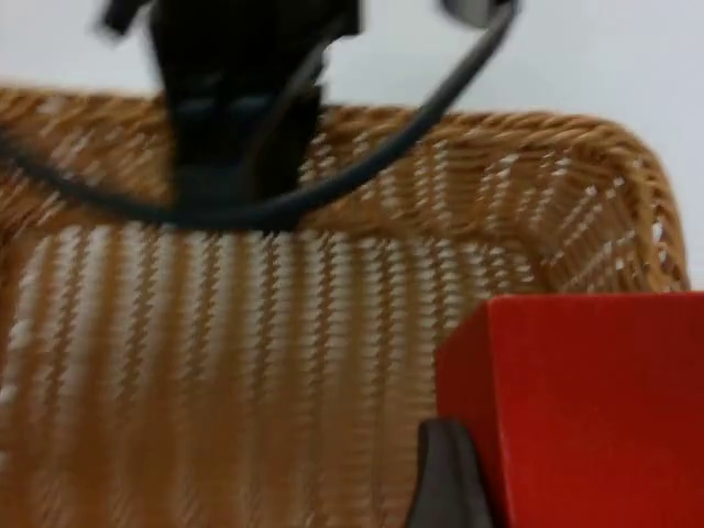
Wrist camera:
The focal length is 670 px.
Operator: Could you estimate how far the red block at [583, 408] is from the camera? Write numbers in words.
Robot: ten centimetres
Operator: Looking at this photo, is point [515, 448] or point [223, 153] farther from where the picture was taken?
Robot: point [223, 153]
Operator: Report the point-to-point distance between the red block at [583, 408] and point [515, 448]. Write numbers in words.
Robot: one centimetre
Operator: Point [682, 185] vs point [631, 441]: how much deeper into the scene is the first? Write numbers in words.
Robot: thirty-six centimetres
